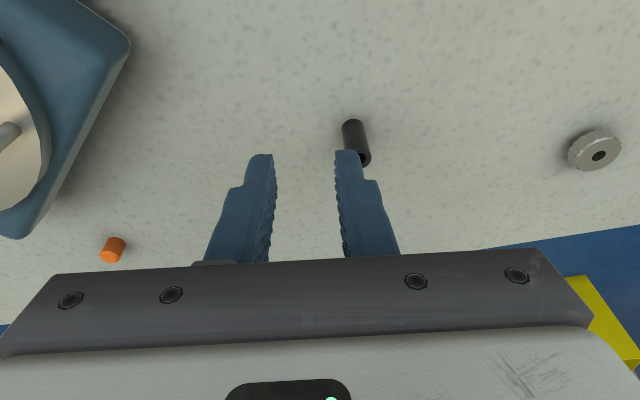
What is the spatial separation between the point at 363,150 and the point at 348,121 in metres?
0.034

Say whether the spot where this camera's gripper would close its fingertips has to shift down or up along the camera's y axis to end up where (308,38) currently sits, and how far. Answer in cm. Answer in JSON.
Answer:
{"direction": "up", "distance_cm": 7.9}

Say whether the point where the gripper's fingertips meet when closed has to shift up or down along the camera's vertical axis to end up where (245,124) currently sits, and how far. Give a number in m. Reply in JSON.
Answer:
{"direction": "up", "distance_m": 0.037}

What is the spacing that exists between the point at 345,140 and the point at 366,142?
0.045 ft

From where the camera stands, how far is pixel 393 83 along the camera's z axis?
0.218 metres

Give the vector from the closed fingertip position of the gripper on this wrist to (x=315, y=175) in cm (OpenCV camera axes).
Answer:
(0.3, -0.5, 10.2)

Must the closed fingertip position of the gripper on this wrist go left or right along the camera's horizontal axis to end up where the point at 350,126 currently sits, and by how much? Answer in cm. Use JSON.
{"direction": "right", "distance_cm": 2.7}

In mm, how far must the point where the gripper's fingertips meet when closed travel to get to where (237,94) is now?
90

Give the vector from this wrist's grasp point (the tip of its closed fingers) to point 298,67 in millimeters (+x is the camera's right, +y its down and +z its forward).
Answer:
(-6, -66, 46)

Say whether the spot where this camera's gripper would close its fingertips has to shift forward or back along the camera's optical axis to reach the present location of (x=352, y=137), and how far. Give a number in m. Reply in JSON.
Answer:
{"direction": "forward", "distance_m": 0.053}

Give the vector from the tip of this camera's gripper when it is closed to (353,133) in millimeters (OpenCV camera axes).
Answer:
(28, -28, 56)

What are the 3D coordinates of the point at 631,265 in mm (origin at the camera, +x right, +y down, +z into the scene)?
(1547, 325, 1720)

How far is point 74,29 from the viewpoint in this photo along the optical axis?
0.158m

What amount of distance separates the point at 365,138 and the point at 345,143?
0.013m

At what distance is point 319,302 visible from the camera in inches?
2.67

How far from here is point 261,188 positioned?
0.132m

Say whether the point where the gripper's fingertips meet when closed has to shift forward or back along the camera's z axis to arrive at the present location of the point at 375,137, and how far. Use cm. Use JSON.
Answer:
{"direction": "forward", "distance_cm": 8.1}

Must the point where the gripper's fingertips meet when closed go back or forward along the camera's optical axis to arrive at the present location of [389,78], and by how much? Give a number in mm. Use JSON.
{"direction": "forward", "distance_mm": 52}

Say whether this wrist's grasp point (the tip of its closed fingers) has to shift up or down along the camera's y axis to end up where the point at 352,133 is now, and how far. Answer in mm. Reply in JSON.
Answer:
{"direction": "up", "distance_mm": 28}

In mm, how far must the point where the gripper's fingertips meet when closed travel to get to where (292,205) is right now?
125
